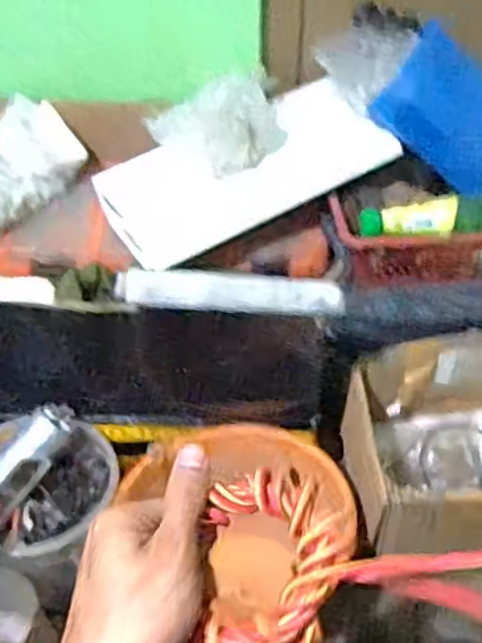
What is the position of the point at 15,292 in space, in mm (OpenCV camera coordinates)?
(-242, -28, 858)

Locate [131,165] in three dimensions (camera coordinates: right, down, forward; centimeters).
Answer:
(-12.2, -17.7, 90.1)

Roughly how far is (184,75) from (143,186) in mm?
187

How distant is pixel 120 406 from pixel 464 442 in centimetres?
43.0

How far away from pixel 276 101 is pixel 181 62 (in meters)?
0.127

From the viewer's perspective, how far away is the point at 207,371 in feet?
2.815

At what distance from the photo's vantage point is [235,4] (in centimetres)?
92.6

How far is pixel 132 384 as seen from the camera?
851 millimetres

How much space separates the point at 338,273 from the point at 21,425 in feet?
1.348

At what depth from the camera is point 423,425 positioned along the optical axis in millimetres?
932

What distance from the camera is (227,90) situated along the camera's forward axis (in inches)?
32.05

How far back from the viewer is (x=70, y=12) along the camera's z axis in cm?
95.3

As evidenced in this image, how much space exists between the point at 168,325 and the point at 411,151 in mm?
354

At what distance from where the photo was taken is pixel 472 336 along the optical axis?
89.2cm

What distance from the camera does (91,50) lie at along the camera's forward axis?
979 millimetres

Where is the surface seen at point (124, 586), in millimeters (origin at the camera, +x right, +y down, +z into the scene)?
(-51, 120, 334)

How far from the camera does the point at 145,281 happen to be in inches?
26.54
